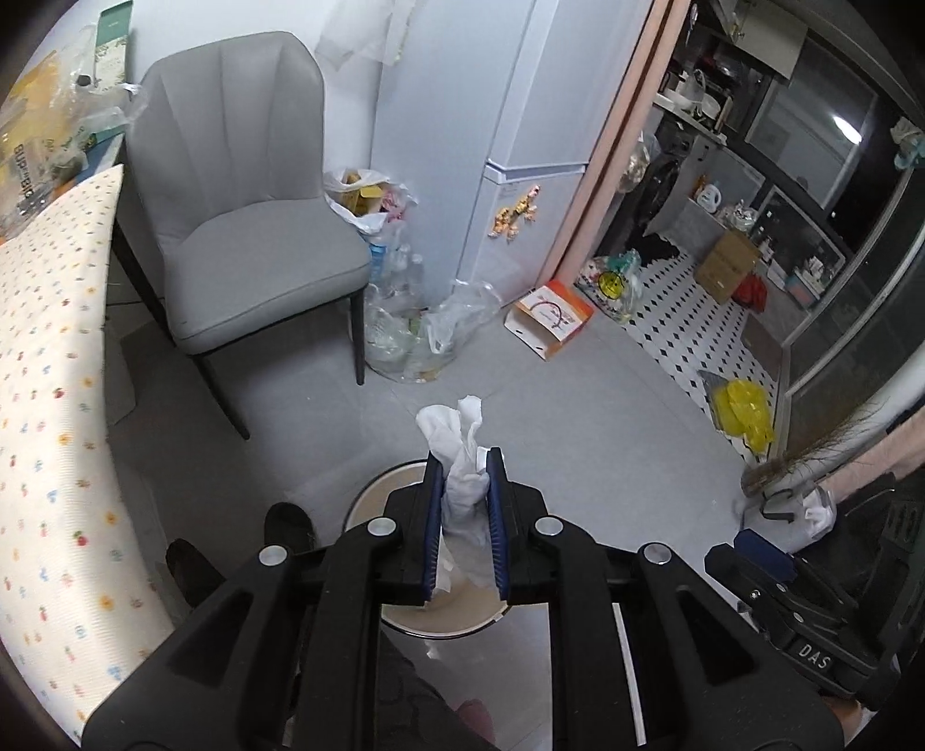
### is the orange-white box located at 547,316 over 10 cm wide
Yes.

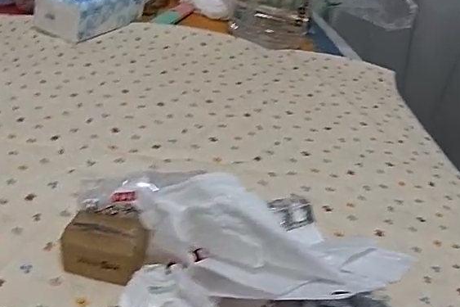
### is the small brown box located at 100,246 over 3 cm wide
Yes.

